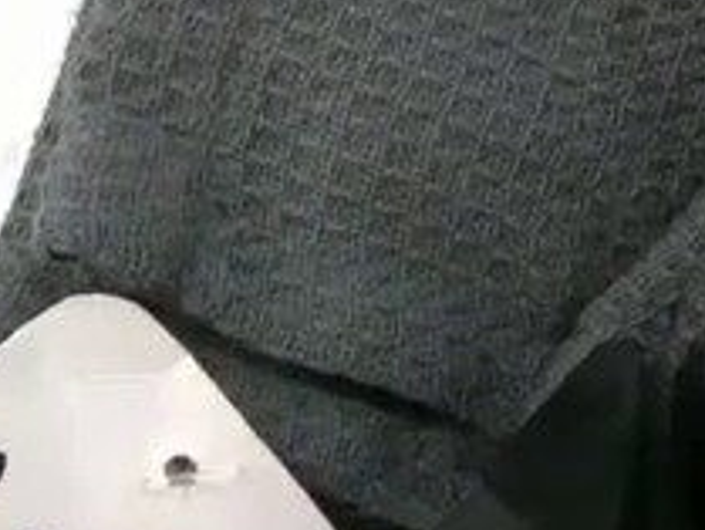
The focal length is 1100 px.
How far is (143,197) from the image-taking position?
119 millimetres

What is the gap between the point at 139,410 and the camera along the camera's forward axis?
115mm

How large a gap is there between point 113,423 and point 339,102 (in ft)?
0.131

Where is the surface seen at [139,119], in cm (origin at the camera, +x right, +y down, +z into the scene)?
(-2.1, -1.5, 11.9)

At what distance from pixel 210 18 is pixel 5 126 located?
24 mm

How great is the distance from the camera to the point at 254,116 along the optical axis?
121 millimetres

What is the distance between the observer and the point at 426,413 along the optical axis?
12.0cm

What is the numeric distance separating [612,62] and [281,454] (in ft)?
0.184

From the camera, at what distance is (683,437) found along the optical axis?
0.325ft

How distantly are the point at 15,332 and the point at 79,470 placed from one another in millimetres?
15

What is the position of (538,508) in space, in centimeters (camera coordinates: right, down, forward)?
(1.2, 1.6, 7.0)

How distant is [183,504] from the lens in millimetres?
116

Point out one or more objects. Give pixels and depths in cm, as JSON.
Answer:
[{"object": "white tag", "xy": [65, 494], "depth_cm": 11.7}]

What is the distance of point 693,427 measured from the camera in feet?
0.314

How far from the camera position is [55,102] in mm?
120
